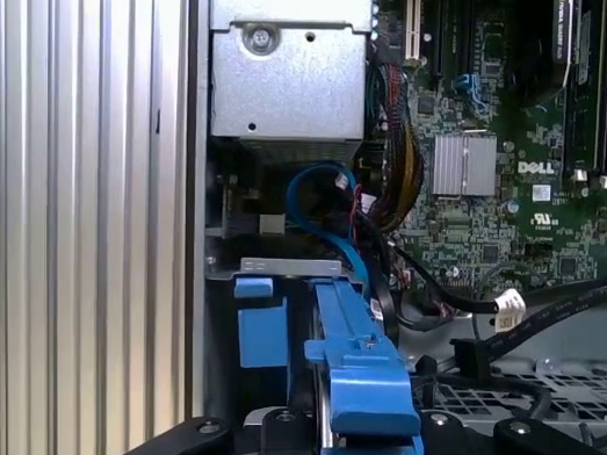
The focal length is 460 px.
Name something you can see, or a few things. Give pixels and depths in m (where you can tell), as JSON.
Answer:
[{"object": "blue wire", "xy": [293, 201]}, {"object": "blue carrier", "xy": [361, 388], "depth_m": 0.103}]

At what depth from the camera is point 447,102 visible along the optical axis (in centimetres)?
32.9

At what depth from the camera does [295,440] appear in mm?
100

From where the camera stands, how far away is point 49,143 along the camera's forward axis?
1.169 feet

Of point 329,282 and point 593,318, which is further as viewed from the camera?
point 593,318

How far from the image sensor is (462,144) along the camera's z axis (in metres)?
0.323

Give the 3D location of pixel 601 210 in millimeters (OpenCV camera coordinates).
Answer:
(216, -12, 327)

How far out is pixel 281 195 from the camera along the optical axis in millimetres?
275

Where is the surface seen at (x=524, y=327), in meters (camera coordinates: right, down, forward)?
(0.089, 0.041, 0.182)

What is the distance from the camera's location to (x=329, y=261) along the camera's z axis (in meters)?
0.202

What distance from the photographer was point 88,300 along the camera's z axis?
0.356 m

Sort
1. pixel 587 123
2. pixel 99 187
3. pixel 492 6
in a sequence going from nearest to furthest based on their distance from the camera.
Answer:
pixel 587 123 → pixel 492 6 → pixel 99 187

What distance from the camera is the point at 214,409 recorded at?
0.232 meters

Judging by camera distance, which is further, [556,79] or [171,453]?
[556,79]

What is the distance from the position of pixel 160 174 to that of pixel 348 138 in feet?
0.691

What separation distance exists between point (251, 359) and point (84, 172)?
0.237 metres

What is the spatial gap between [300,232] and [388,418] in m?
0.172

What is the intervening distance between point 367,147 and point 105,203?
20.4 centimetres
